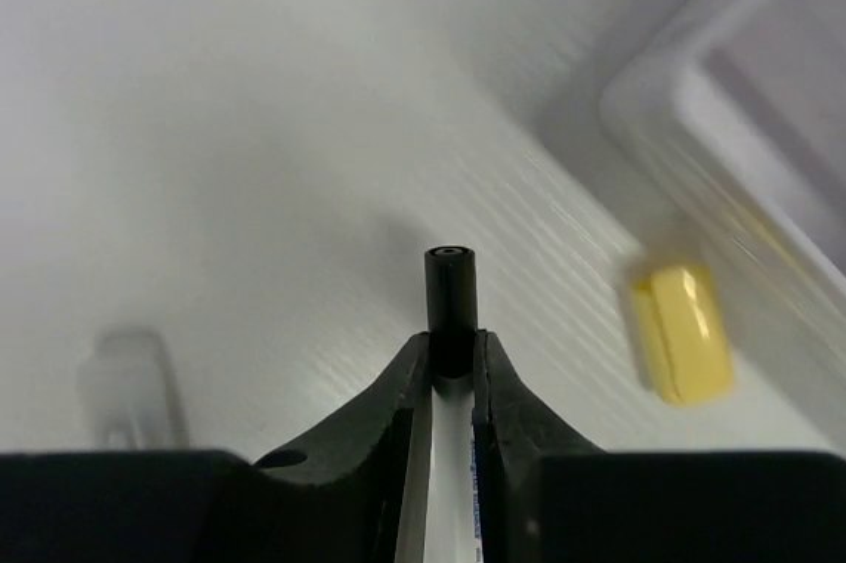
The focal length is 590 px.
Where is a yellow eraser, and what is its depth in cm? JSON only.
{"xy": [675, 302], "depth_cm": 16.2}
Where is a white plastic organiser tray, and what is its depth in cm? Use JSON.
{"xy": [784, 107], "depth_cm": 16.2}
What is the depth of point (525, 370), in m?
0.182
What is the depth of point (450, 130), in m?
0.164
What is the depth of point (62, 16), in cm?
15.5
